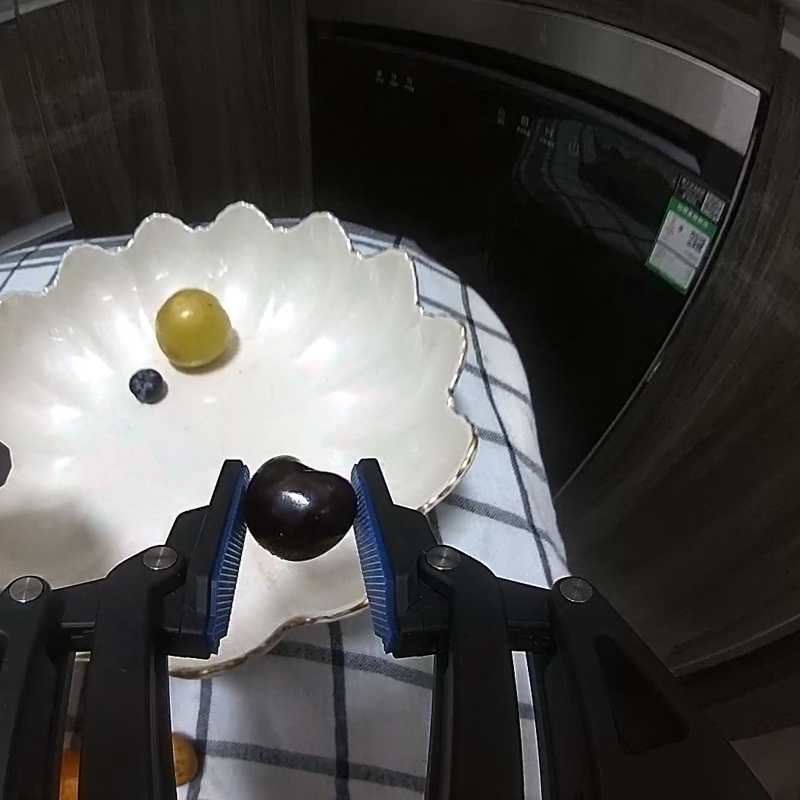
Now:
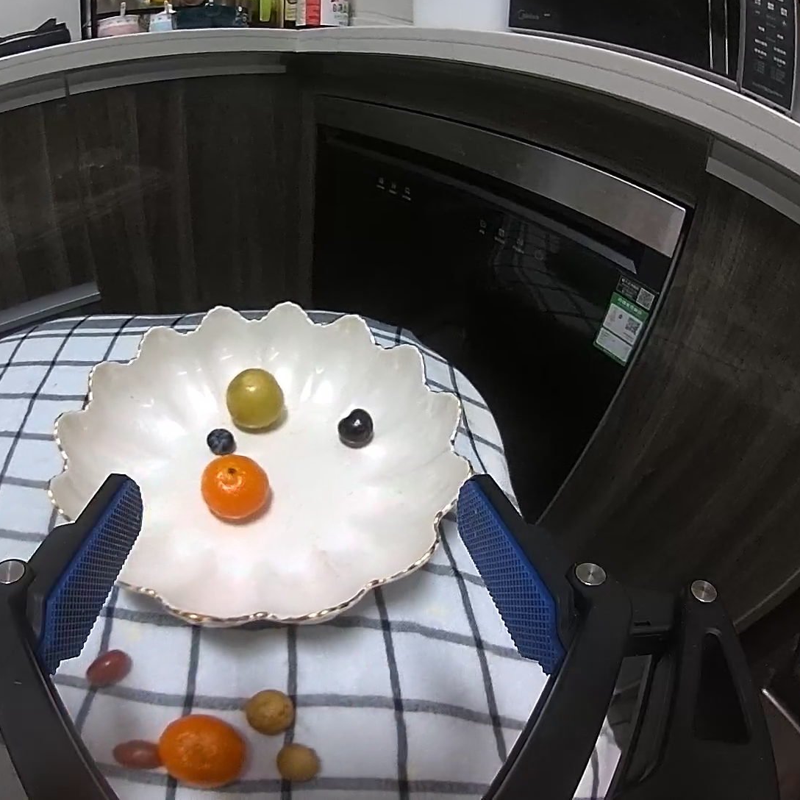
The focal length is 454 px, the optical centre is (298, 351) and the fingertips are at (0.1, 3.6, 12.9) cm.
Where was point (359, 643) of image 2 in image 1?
[298, 680]
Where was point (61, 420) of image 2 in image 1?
out of view
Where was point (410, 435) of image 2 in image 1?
[396, 375]
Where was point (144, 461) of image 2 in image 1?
[56, 411]
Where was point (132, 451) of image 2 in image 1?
[43, 398]
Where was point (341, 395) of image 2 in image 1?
[309, 321]
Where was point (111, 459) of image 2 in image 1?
[15, 409]
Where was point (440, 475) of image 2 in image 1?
[429, 442]
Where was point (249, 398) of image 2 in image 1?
[181, 328]
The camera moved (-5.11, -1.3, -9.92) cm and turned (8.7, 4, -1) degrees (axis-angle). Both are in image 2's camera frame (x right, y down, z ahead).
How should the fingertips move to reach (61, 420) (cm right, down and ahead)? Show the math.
Same point in image 1: out of view, so can't triangulate
Estimated depth ≈ 29.6 cm
Right of the camera ≈ -17.3 cm
Down from the camera ≈ 5.0 cm
Offset = (right, down, depth) - fingertips = (-17.3, 5.0, 29.6) - (0.1, 3.6, 12.9) = (-17.4, 1.4, 16.7) cm
If I closed now, would that point be between the fingertips? no
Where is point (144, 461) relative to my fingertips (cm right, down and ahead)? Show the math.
Same point in image 1: (56, 411)
Lens distortion: too large to triangulate
Estimated depth ≈ 34.3 cm
Right of the camera ≈ -12.4 cm
Down from the camera ≈ 8.9 cm
Offset = (right, down, depth) - fingertips = (-12.4, 8.9, 34.3) - (0.1, 3.6, 12.9) = (-12.5, 5.3, 21.4) cm
If I closed now, would that point be between the fingertips? no
